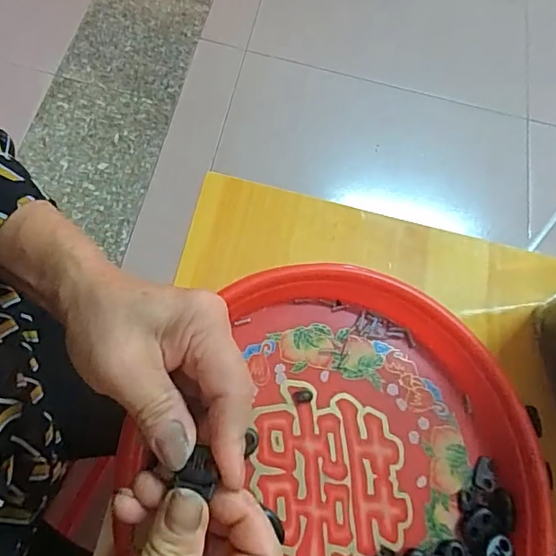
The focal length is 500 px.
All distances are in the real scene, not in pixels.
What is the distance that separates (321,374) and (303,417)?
2.8 cm

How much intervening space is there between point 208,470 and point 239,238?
0.584 ft

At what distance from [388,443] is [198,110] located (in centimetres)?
78.1

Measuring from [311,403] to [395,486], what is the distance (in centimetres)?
6.6

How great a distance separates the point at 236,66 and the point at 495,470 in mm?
875

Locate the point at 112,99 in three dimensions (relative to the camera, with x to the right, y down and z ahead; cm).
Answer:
(-33.1, -35.8, 93.0)

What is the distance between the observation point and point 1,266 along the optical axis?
0.274 metres

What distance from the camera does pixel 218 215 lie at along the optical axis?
0.372 meters

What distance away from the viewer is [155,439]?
9.36 inches

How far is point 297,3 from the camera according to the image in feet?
4.255

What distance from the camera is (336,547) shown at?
32.5 centimetres

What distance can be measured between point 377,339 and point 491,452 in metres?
0.092

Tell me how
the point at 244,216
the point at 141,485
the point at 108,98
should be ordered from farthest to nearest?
the point at 108,98 → the point at 244,216 → the point at 141,485

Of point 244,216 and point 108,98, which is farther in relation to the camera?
point 108,98

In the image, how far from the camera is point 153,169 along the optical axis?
0.909 meters

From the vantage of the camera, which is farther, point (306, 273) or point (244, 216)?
point (244, 216)

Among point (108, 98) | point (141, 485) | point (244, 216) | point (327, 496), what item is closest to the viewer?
point (141, 485)

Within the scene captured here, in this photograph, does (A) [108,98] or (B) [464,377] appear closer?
(B) [464,377]

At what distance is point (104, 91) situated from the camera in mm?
932

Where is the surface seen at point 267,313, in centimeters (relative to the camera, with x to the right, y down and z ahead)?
(-0.9, 2.0, 35.1)

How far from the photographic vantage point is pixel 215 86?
0.967 m

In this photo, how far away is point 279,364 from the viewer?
13.50 inches

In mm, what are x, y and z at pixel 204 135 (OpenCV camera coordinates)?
(-148, -283, 943)
